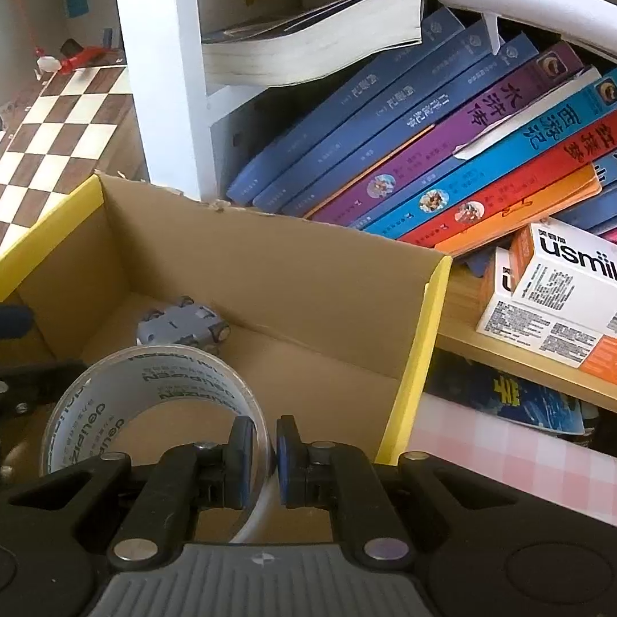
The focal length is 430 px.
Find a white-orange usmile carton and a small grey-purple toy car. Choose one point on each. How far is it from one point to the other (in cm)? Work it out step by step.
White-orange usmile carton: at (582, 293), depth: about 20.3 cm
Small grey-purple toy car: at (182, 328), depth: about 26.7 cm
Difference in the image plane: about 24.5 cm
Depth difference = 26.7 - 20.3 = 6.4 cm
Total distance = sqrt(difference in the image plane^2 + depth difference^2) = sqrt(24.5^2 + 6.4^2) = 25.3 cm
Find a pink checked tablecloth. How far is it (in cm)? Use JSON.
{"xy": [556, 471], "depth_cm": 23.5}
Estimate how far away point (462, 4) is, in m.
0.116
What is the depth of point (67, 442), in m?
0.135
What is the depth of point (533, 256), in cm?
20.5
